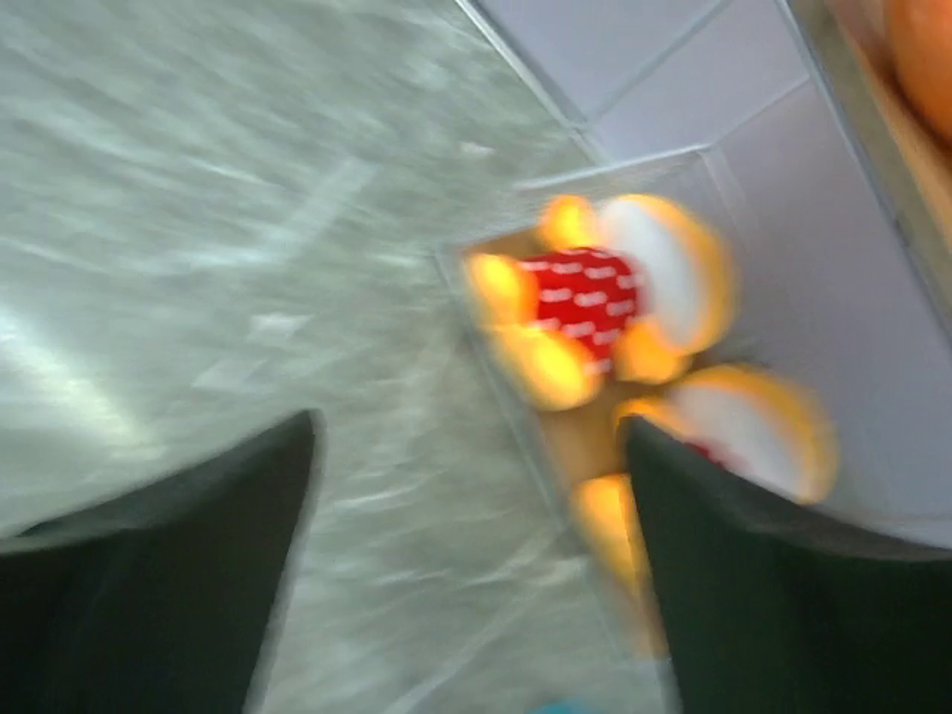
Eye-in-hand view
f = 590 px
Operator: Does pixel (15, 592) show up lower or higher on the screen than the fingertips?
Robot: Lower
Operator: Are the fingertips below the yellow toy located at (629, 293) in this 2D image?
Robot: Yes
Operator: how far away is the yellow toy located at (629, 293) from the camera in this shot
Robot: 34.5 centimetres
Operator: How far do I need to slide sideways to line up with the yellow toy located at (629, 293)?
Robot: Right: 8.8 centimetres
